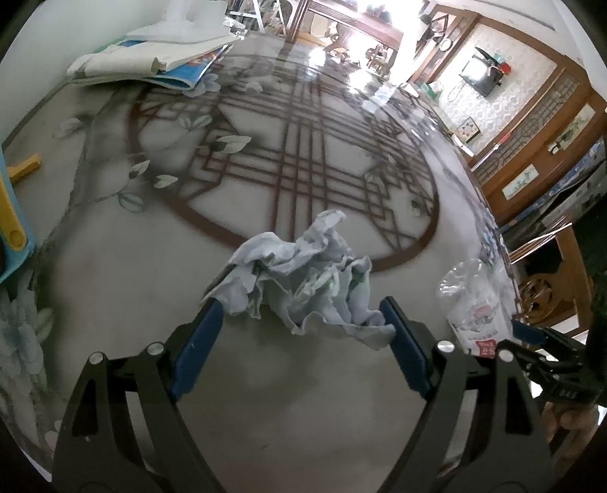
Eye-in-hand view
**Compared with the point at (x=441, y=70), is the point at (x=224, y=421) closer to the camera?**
yep

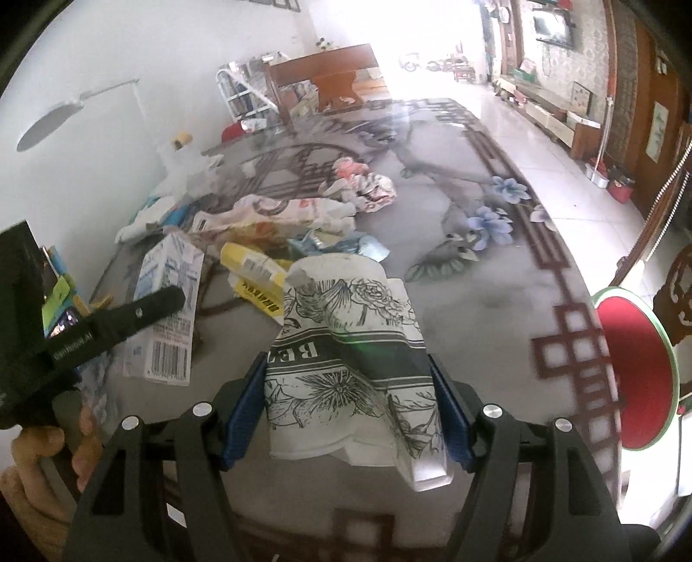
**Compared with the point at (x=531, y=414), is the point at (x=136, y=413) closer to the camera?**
nope

